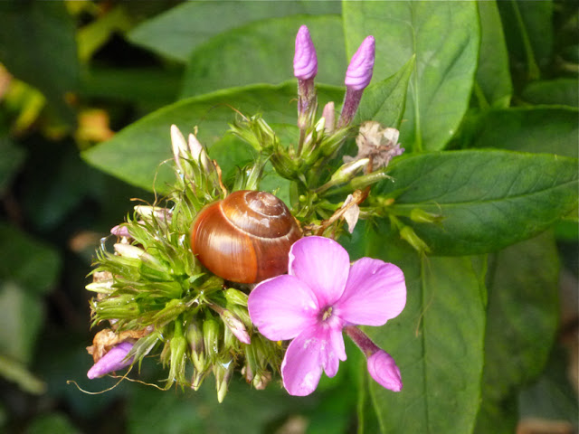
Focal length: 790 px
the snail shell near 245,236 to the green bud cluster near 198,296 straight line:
0.018 metres
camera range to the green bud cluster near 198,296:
0.148 metres
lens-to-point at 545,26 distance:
0.197 metres
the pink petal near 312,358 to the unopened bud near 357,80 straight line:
0.053 metres
